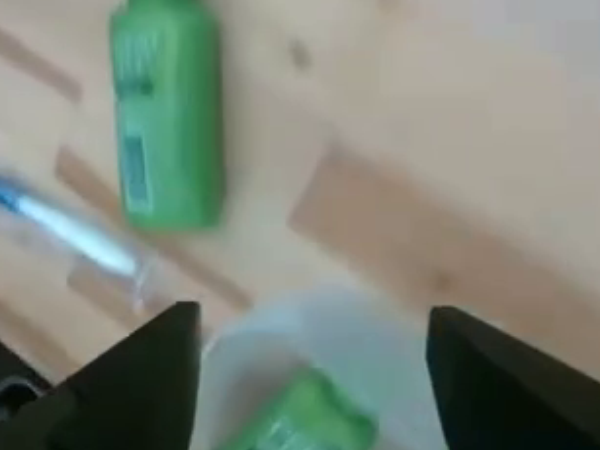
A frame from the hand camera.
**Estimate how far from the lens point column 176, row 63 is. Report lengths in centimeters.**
21.4 cm

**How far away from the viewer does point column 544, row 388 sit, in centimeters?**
7.6 cm

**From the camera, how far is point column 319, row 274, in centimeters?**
24.1 cm

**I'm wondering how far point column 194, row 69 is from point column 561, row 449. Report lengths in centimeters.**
17.9 cm

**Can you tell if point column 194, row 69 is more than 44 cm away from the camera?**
no

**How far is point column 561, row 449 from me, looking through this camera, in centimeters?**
7.0 cm

